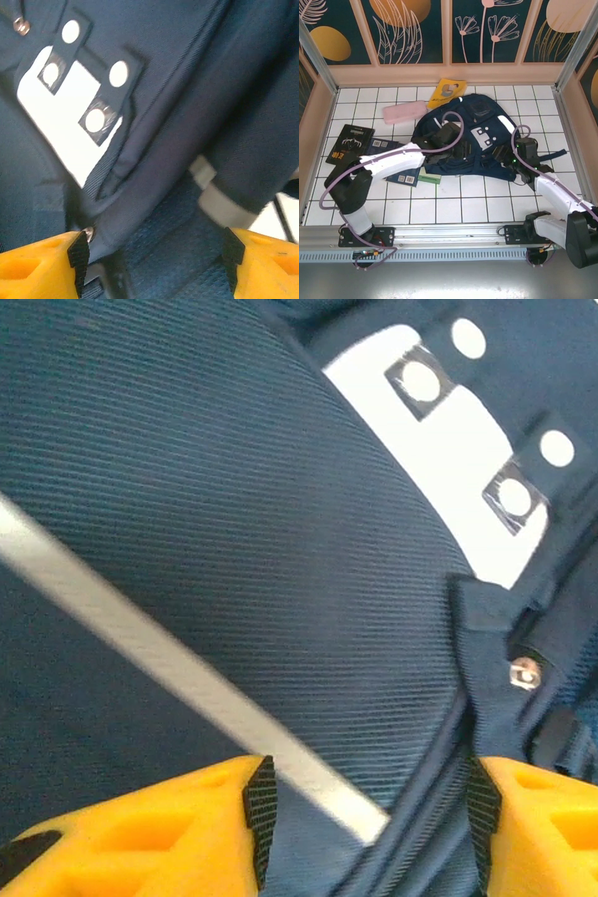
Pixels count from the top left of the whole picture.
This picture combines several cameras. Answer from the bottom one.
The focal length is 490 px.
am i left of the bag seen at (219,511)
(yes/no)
No.
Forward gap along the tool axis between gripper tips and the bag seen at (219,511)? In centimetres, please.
6.7
